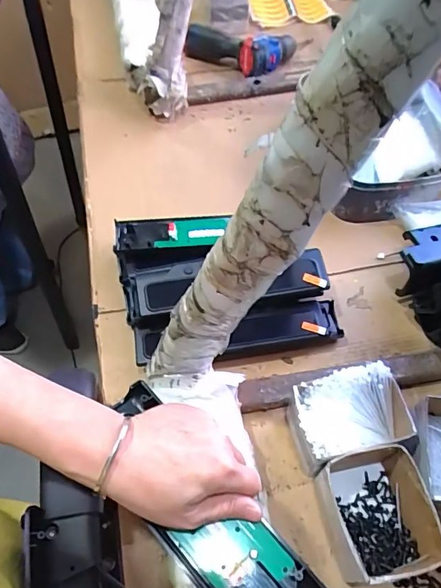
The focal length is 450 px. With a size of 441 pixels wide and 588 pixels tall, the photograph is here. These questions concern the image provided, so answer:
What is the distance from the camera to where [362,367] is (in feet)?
1.57

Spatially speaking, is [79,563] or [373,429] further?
[373,429]

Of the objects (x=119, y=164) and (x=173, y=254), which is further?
(x=119, y=164)

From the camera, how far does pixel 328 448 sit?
43.9 centimetres

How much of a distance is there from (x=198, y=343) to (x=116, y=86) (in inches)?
27.24

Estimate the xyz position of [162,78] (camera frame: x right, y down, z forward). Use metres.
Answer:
(-0.097, -0.372, 0.855)

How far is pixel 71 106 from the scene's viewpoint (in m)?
1.96

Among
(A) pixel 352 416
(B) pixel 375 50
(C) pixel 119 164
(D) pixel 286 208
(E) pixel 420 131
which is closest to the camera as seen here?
(B) pixel 375 50

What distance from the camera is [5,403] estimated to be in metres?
0.30

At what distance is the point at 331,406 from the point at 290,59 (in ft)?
2.68

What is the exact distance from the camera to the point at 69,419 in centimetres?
30.9

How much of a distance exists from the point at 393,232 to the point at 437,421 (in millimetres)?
338

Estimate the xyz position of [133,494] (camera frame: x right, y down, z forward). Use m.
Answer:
(-0.058, 0.138, 0.294)

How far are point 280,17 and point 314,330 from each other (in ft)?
2.82

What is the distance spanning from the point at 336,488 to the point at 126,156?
697 millimetres

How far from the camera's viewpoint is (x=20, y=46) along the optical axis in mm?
1463

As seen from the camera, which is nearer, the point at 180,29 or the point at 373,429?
the point at 373,429

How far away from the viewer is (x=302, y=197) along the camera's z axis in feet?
0.99

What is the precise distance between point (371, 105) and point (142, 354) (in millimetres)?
414

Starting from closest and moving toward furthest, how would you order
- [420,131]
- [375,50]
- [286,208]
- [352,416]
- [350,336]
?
[375,50]
[286,208]
[352,416]
[350,336]
[420,131]

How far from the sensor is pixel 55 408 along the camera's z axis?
1.024 feet

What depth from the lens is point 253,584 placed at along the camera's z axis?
30.9cm

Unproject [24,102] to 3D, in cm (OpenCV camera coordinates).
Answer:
(-63.9, -61.7, 163.0)
